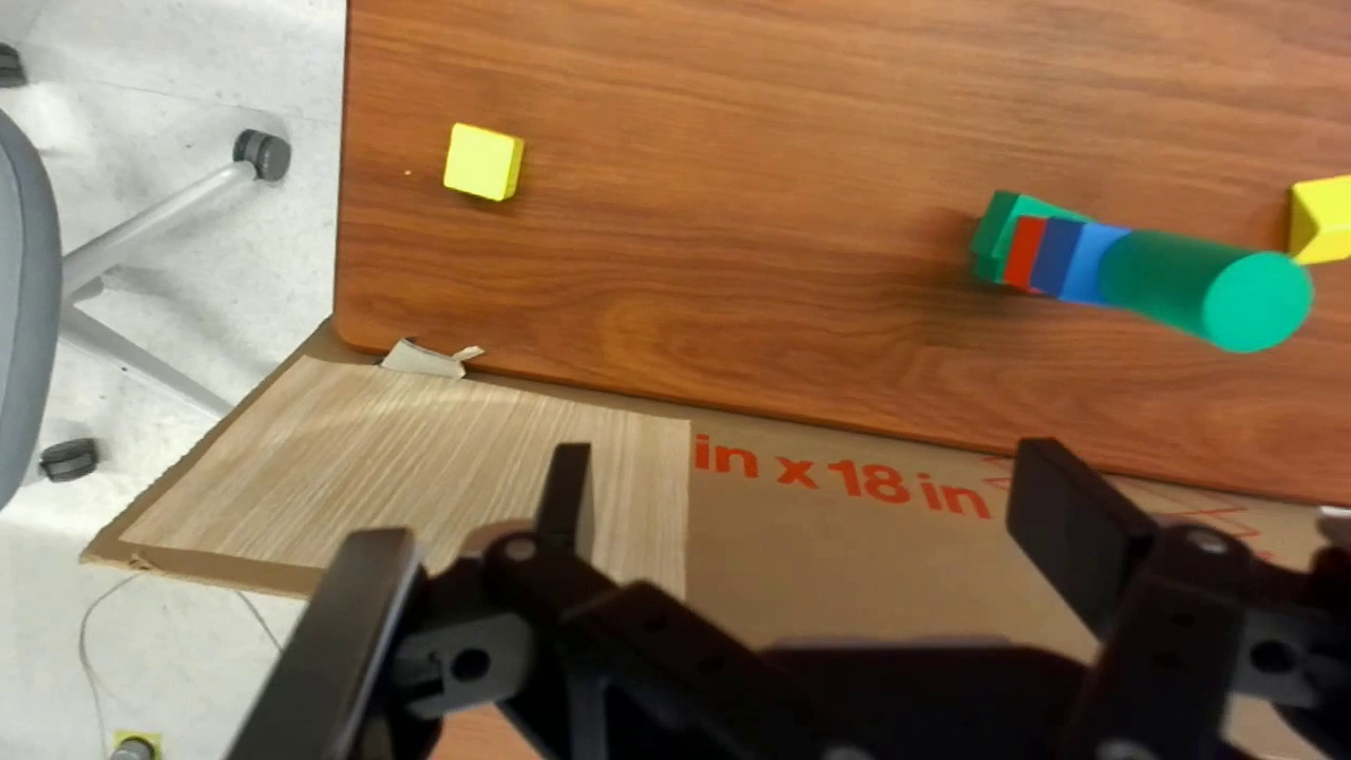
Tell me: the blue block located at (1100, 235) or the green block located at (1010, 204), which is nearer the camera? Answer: Should be the blue block.
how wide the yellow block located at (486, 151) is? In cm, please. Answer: About 3.5 centimeters across.
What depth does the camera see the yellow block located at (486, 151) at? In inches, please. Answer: It's roughly 14.7 inches from the lens.
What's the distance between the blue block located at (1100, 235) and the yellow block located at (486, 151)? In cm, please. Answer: They're about 26.9 centimeters apart.
